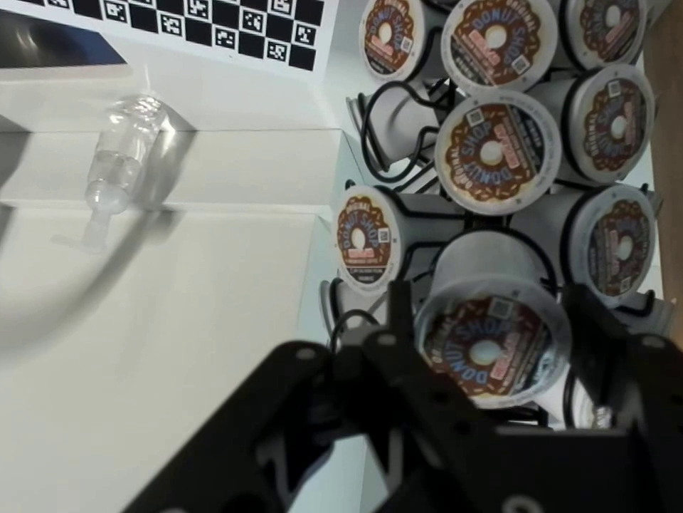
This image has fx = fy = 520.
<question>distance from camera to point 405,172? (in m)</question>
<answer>0.262</answer>
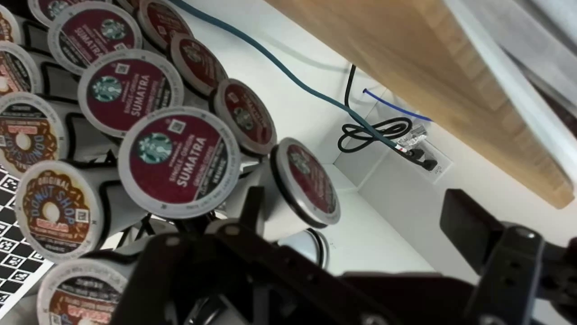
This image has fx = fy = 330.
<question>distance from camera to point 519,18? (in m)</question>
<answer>0.134</answer>
